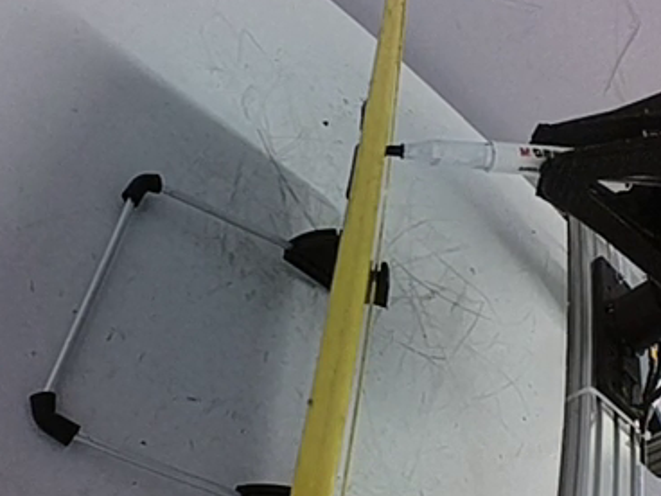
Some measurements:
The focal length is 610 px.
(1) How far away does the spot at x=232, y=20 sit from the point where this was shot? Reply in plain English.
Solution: It's 0.494 m away.
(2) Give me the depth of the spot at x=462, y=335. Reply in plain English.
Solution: Roughly 0.450 m.
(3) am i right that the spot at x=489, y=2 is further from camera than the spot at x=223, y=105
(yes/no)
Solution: yes
